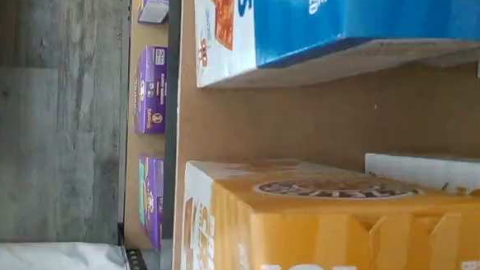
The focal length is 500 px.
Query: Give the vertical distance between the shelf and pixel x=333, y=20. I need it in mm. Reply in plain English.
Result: It's 204 millimeters up.
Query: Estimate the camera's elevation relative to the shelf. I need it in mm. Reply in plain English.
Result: It's 331 millimeters up.
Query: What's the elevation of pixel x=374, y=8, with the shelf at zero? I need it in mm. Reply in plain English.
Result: It's 213 millimeters up.
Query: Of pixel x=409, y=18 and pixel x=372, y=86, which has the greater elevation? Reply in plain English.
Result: It's pixel x=409, y=18.
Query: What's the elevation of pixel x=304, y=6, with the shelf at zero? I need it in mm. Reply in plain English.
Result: Its height is 183 millimeters.
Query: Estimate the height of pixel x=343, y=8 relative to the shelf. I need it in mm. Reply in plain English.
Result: It's 209 millimeters up.
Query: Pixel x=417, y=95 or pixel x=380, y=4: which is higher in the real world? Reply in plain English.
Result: It's pixel x=380, y=4.
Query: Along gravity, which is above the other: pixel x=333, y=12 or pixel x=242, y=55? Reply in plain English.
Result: Pixel x=333, y=12 is higher.
